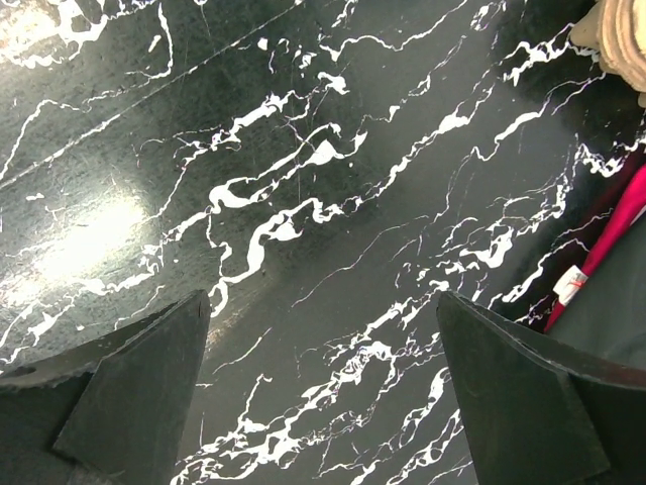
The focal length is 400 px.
The depth of pixel x=556, y=382 is 2.8 inches.
The depth of pixel x=255, y=249 is 11.1 inches.
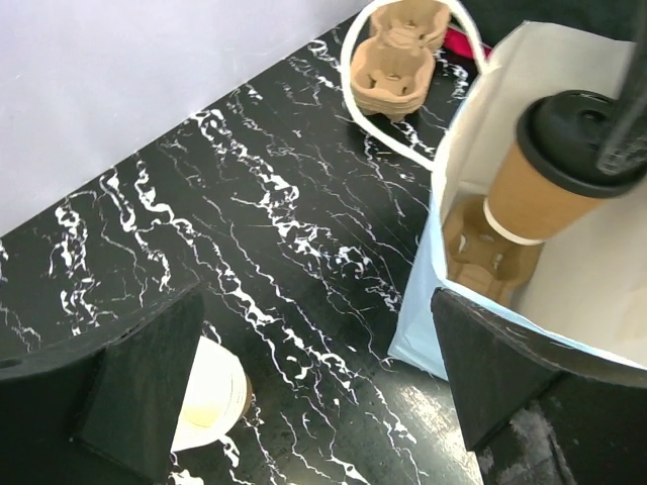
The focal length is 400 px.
The depth of pixel x=450, y=355 is 5.1 inches.
The depth of pixel x=276, y=249 is 19.7 inches.
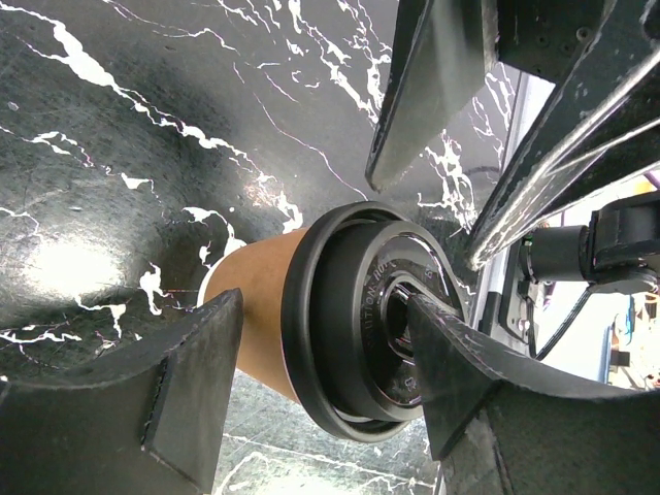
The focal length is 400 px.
The depth of pixel x=34, y=338 is 6.1 inches.
The depth of pixel x=502, y=35 is 6.3 inches.
